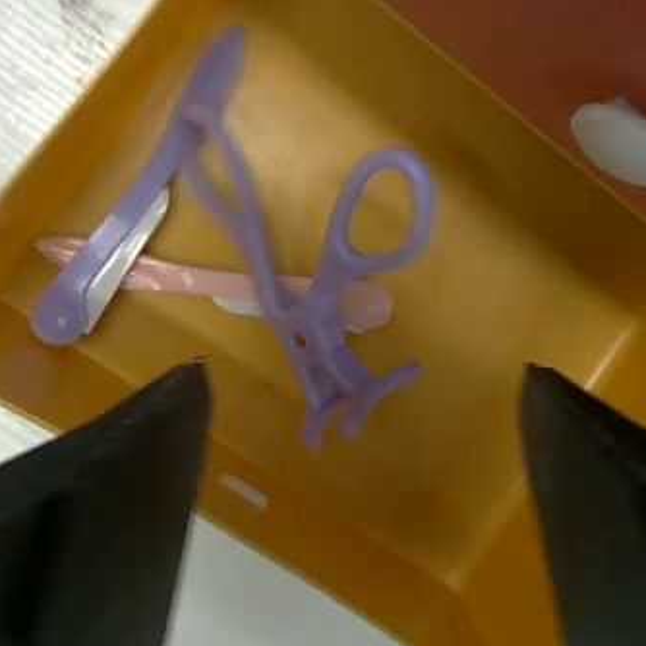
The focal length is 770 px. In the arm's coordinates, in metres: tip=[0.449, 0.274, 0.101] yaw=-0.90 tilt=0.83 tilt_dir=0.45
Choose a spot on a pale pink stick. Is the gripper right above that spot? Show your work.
Pale pink stick: pixel (165, 275)
Going straight down, the gripper lands at: (296, 323)
Offset right in the image ~ -0.040 m
Offset up in the image ~ 0.015 m
Image right, in the arm's axes = (cos(yaw), sin(yaw)) = (cos(-0.90), sin(-0.90)) = (0.622, -0.783)
Image up, in the arm's axes = (-sin(yaw), cos(yaw)) = (0.783, 0.622)
Move = offset right * image right + offset up * image up = -0.040 * (0.622, -0.783) + 0.015 * (0.783, 0.622) = (-0.013, 0.041) m
New position = tip + move = (0.449, 0.274) + (-0.013, 0.041) = (0.436, 0.315) m
Distance to move = sqrt((-0.013)**2 + 0.041**2) = 0.043 m
Lined up (within 0.02 m)? 0.043 >= 0.02, so no
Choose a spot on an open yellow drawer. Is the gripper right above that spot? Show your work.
Open yellow drawer: pixel (561, 314)
Going straight down, the gripper lands at: (296, 323)
Offset right in the image ~ 0.091 m
Offset up in the image ~ 0.001 m
Image right, in the arm's axes = (cos(yaw), sin(yaw)) = (cos(-0.90), sin(-0.90)) = (0.622, -0.783)
Image up, in the arm's axes = (-sin(yaw), cos(yaw)) = (0.783, 0.622)
Move = offset right * image right + offset up * image up = 0.091 * (0.622, -0.783) + 0.001 * (0.783, 0.622) = (0.057, -0.071) m
New position = tip + move = (0.449, 0.274) + (0.057, -0.071) = (0.506, 0.203) m
Distance to move = sqrt(0.057**2 + (-0.071)**2) = 0.091 m
Lined up (within 0.02 m)? 0.091 >= 0.02, so no
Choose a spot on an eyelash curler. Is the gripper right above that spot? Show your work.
Eyelash curler: pixel (329, 265)
Going straight down, the gripper lands at: (296, 323)
Offset right in the image ~ 0.010 m
Offset up in the image ~ 0.018 m
Image right, in the arm's axes = (cos(yaw), sin(yaw)) = (cos(-0.90), sin(-0.90)) = (0.622, -0.783)
Image up, in the arm's axes = (-sin(yaw), cos(yaw)) = (0.783, 0.622)
Move = offset right * image right + offset up * image up = 0.010 * (0.622, -0.783) + 0.018 * (0.783, 0.622) = (0.020, 0.003) m
New position = tip + move = (0.449, 0.274) + (0.020, 0.003) = (0.469, 0.277) m
Distance to move = sqrt(0.020**2 + 0.003**2) = 0.02022 m
Lined up (within 0.02 m)? 0.02022 >= 0.02, so no
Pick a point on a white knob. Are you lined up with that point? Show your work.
White knob: pixel (625, 144)
Going straight down, the gripper lands at: (296, 323)
Offset right in the image ~ 0.044 m
Offset up in the image ~ 0.044 m
Image right, in the arm's axes = (cos(yaw), sin(yaw)) = (cos(-0.90), sin(-0.90)) = (0.622, -0.783)
Image up, in the arm's axes = (-sin(yaw), cos(yaw)) = (0.783, 0.622)
Move = offset right * image right + offset up * image up = 0.044 * (0.622, -0.783) + 0.044 * (0.783, 0.622) = (0.062, -0.007) m
New position = tip + move = (0.449, 0.274) + (0.062, -0.007) = (0.511, 0.267) m
Distance to move = sqrt(0.062**2 + (-0.007)**2) = 0.062 m
Lined up (within 0.02 m)? 0.062 >= 0.02, so no
